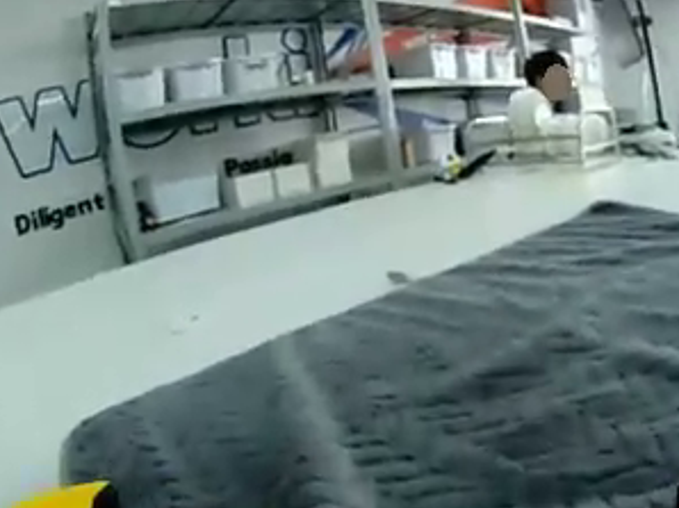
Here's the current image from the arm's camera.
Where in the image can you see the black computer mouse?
black computer mouse not found

Camera distance of the towel @ <454, 422> (feet)?
0.8

